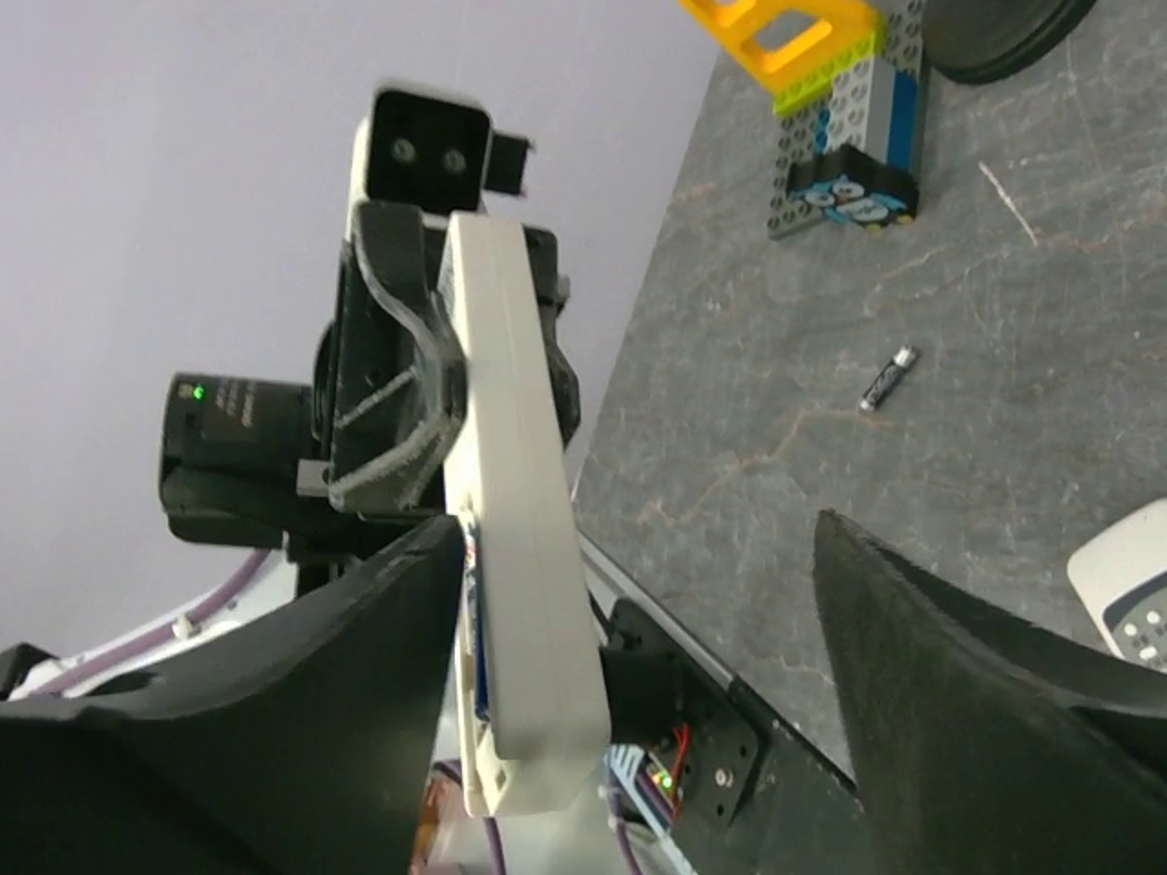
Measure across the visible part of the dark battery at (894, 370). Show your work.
Real span ≈ 4.4 cm
Edge pixels: (863, 409), (914, 347)
Span in pixels = √((914 − 863)² + (409 − 347)²) = 80 px
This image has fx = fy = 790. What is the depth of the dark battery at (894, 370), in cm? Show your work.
Depth = focal length × real span ÷ span in pixels = 790 × 4.4 ÷ 80 = 43.5 cm
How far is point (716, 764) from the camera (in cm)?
48.8
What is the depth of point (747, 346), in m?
0.577
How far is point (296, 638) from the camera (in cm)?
8.7
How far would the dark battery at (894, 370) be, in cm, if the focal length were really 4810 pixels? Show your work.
Depth = focal length × real span ÷ span in pixels = 4810 × 4.4 ÷ 80 = 264.6 cm
